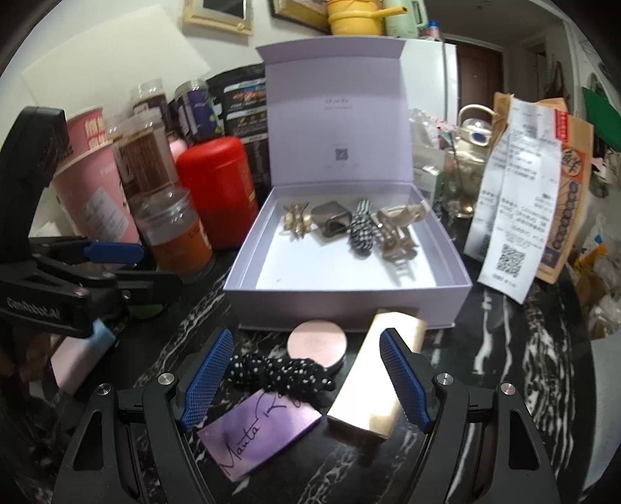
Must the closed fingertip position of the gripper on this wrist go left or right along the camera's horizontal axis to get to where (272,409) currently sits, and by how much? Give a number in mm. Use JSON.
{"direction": "left", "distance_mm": 27}

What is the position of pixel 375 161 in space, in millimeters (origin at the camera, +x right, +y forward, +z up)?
(106, 330, 158)

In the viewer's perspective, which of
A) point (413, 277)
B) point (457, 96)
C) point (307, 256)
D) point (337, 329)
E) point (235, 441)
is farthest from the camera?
point (457, 96)

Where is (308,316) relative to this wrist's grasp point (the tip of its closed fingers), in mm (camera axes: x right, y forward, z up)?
(1, 84, -11)

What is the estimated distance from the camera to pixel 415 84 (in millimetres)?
673

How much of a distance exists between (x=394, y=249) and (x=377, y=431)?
21.2 centimetres

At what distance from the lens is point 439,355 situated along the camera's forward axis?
0.19 metres

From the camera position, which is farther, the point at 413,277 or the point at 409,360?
the point at 413,277

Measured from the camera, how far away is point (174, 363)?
0.21 meters

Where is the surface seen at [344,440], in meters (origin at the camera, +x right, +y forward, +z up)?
(0.030, 0.146, -0.135)

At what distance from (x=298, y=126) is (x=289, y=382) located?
0.34m

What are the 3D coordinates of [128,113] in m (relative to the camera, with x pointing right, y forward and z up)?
(-0.283, 0.242, 0.242)

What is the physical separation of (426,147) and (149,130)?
1.352 ft

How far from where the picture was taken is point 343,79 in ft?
0.95

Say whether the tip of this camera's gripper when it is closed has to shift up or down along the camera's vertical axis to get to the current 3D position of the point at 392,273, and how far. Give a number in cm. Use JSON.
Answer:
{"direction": "up", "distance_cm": 2.6}

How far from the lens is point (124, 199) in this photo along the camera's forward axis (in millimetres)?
201

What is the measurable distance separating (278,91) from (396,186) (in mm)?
244

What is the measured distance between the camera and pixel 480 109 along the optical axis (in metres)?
0.30

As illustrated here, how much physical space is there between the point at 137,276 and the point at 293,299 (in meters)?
0.13

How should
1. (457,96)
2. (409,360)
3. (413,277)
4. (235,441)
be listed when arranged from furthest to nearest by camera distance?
(457,96) → (413,277) → (235,441) → (409,360)

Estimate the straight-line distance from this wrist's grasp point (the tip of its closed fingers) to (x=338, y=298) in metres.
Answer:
0.07

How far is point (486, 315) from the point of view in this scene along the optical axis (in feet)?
0.68

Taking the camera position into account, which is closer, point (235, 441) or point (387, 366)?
point (387, 366)

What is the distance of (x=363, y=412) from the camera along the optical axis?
131 millimetres

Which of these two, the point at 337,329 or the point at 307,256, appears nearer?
the point at 337,329

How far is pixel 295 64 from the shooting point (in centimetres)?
28.7

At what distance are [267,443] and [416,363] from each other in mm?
127
